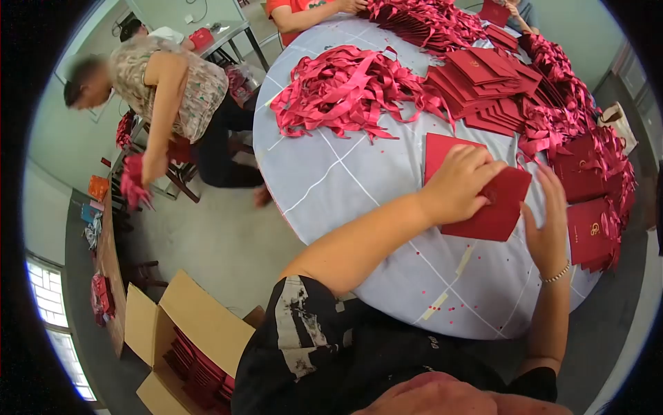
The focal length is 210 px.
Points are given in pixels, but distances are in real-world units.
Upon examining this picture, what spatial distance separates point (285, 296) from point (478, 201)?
291 mm

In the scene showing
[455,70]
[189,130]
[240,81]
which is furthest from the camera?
[240,81]

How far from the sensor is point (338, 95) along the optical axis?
392 mm

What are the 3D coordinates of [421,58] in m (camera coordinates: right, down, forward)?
(0.215, -0.445, 0.494)

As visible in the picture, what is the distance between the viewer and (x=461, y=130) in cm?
40.2

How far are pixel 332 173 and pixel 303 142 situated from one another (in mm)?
106

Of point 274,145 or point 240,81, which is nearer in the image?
point 274,145

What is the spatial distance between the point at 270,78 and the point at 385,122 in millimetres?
407

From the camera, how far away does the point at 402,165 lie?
0.394 metres

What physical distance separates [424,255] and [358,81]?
1.205 ft

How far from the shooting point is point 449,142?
390 millimetres

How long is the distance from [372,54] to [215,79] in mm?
630

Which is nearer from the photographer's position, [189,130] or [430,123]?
[430,123]

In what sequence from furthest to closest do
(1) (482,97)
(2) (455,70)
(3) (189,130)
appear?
(3) (189,130), (2) (455,70), (1) (482,97)

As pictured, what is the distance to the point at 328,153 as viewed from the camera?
0.418m

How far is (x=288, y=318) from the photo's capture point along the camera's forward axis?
0.215 m

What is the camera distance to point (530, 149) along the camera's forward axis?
13.81 inches

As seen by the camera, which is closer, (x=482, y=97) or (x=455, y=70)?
(x=482, y=97)

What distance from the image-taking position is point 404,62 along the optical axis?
19.50 inches

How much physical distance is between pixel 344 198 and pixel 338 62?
1.025 feet

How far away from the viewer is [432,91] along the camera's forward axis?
1.361 ft

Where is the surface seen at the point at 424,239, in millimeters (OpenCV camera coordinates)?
(128, 55, 347)

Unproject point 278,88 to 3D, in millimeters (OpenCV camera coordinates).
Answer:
(-205, -343, 520)
